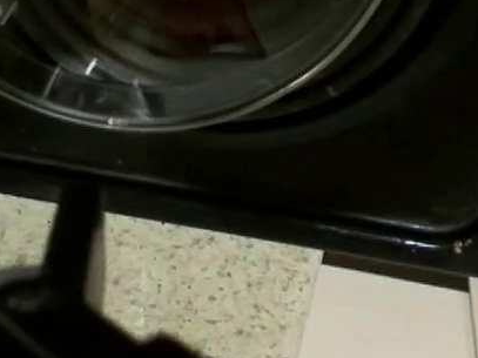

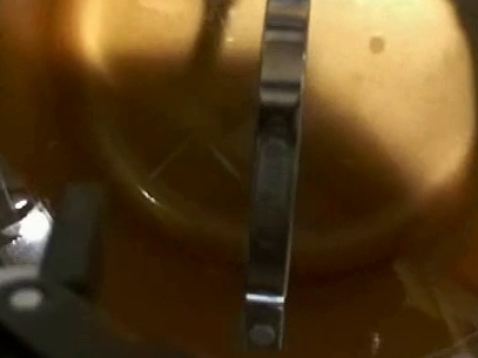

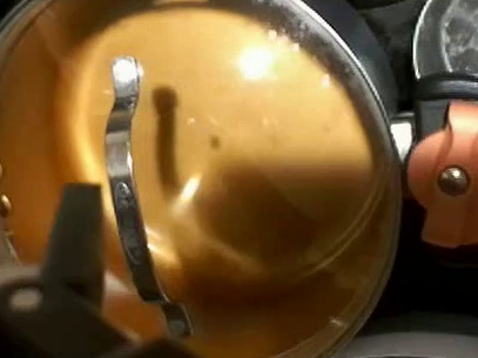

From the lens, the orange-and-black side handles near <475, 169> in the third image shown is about 374 mm away.
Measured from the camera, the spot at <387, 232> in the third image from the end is 436 mm away.
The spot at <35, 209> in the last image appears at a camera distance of 519 mm.
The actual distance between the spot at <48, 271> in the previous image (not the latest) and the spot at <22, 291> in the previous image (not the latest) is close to 10 mm.
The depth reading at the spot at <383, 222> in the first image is 434 mm.
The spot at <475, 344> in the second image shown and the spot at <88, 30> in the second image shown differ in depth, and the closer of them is the spot at <475, 344> in the second image shown.
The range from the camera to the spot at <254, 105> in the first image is 343 mm.
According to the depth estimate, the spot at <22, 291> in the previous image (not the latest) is 115 mm from the camera.
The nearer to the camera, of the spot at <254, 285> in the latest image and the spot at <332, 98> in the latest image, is the spot at <332, 98> in the latest image.
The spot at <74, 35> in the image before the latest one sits 387 mm from the camera.
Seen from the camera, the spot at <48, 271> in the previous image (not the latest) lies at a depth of 125 mm.
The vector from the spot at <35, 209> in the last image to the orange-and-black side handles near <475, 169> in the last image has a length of 267 mm.
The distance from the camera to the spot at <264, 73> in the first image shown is 352 mm.
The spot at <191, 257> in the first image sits 542 mm from the camera.
